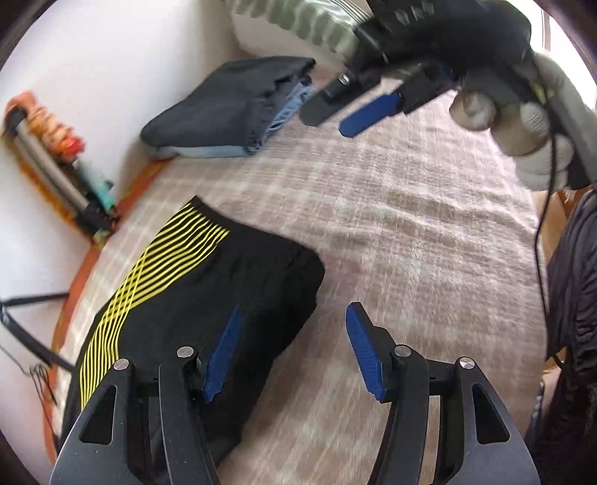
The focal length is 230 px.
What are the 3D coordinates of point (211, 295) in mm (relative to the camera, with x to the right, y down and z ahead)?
(-75, 42, 195)

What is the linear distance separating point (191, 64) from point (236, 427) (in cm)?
66.7

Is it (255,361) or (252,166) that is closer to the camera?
(255,361)

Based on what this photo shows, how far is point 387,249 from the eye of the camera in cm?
20.1

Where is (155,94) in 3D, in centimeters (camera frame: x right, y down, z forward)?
(-29.5, -32.7, 33.8)

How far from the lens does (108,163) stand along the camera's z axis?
30.5 centimetres

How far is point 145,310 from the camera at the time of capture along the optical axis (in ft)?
0.640

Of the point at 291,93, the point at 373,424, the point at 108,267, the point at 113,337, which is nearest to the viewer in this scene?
the point at 373,424

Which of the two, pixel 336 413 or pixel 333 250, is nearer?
pixel 336 413

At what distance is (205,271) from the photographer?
0.207m

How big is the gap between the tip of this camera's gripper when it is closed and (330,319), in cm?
6.1

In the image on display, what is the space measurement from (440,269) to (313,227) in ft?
0.432

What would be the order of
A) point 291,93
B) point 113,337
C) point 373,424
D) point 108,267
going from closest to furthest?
point 373,424
point 113,337
point 108,267
point 291,93

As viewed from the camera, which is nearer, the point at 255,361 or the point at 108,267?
the point at 255,361

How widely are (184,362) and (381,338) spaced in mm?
74

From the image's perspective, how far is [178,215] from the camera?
23.0cm

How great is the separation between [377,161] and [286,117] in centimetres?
16.5

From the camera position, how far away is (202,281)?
0.203 meters

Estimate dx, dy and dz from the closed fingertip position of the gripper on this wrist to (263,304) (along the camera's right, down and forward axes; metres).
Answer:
(-0.024, 0.009, 0.047)

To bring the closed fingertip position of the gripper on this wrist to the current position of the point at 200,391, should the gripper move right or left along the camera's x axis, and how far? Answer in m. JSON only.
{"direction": "left", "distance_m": 0.030}

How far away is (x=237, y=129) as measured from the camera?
0.841 ft

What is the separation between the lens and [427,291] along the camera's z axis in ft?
0.571

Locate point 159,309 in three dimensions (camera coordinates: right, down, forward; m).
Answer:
(-0.135, 0.060, 0.195)

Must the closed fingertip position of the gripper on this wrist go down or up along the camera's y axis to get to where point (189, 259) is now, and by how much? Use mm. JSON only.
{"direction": "up", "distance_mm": 24}

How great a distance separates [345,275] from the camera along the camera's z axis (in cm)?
19.6

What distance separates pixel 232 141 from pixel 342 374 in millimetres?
278

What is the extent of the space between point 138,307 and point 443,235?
325 mm
